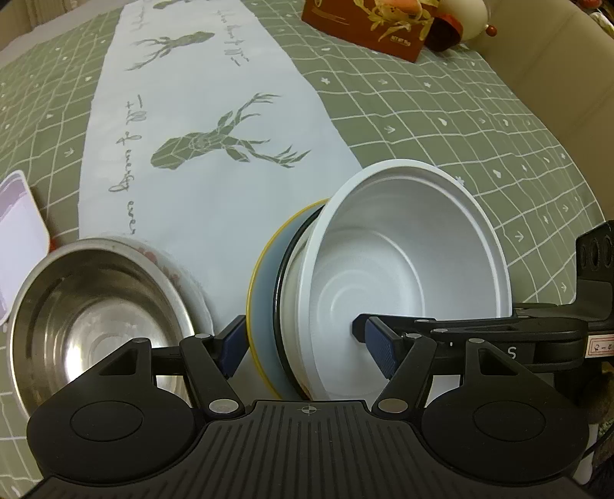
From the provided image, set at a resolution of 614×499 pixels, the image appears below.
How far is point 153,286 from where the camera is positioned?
0.172m

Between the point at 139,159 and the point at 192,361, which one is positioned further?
the point at 139,159

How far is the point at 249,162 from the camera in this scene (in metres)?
0.271

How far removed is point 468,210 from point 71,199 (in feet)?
1.179

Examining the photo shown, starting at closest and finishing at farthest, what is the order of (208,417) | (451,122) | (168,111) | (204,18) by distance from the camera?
(208,417), (168,111), (451,122), (204,18)

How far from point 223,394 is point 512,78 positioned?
31.81 inches

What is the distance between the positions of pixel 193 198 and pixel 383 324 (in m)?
0.203

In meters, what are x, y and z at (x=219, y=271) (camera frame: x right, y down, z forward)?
(-0.072, 0.015, 0.226)

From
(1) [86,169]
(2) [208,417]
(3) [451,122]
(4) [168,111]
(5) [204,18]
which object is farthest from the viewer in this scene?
(5) [204,18]

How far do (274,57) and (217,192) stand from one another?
260 mm

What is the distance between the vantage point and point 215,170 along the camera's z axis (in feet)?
0.861

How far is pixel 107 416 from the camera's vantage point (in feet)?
0.153

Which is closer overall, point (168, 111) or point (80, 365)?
point (80, 365)

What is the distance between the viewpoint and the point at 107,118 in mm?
275

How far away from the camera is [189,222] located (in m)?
0.239

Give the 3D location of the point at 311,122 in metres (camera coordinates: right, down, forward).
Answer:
(0.004, -0.150, 0.306)

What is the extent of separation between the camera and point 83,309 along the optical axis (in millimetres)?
184

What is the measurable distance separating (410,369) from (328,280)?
9.5 cm

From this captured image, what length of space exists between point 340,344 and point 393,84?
392 millimetres

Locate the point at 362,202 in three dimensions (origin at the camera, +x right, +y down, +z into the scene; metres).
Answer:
(0.031, -0.028, 0.158)

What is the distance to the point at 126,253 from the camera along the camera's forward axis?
16.7cm

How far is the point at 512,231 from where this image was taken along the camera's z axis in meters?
0.292

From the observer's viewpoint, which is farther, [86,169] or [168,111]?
[168,111]
